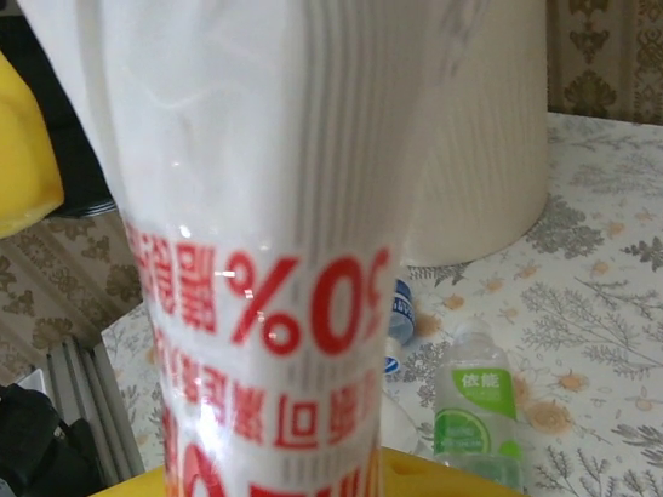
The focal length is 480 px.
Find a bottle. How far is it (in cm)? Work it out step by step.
Location: (475, 423)
Edges: (435, 404), (514, 404)
Size in pixels = 514 - 435 = 79 px
Physical size ≈ 5.5 cm
Distance = focal length · physical size / size in pixels = 480 · 5.5 / 79 = 33.4 cm
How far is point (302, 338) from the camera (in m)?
0.05
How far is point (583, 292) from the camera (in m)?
0.43
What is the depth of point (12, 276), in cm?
69.8
